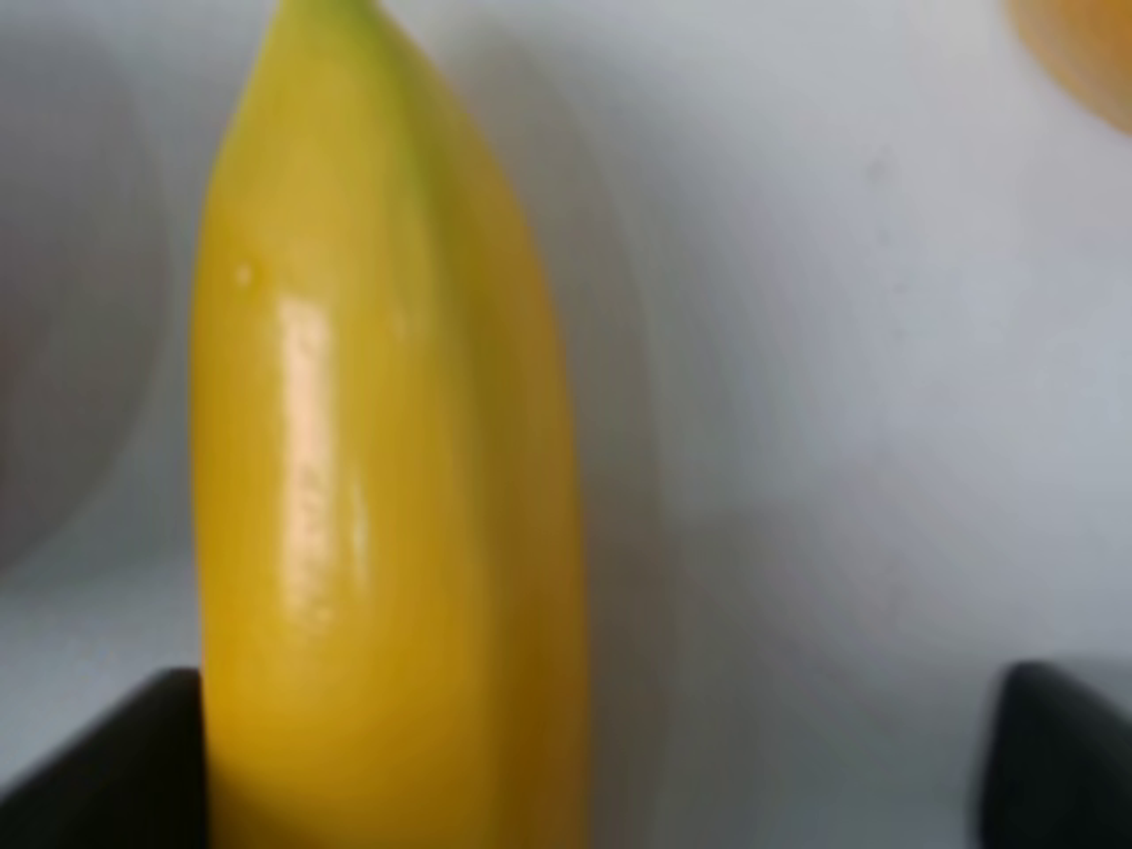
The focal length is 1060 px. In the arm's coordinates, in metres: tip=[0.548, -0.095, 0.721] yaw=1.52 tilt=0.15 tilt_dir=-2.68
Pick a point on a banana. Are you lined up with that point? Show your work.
Banana: at (370, 496)
Spot straight below the gripper: (604, 705)
Offset right in the image ≈ -0.018 m
Offset up in the image ≈ 0.034 m
Image right, in the arm's axes = (cos(yaw), sin(yaw)) = (cos(1.52), sin(1.52)) = (0.051, 0.999)
Image up, in the arm's axes = (-sin(yaw), cos(yaw)) = (-0.999, 0.051)
Move = offset right · image right + offset up · image up = -0.018 · (0.051, 0.999) + 0.034 · (-0.999, 0.051) = (-0.035, -0.016) m
Target = tip + move = (0.548, -0.095) + (-0.035, -0.016) = (0.513, -0.111) m
Distance to move = √((-0.035)² + (-0.016)²) = 0.038 m
Lined up (within 0.02 m)? 0.038 ≥ 0.02, so no
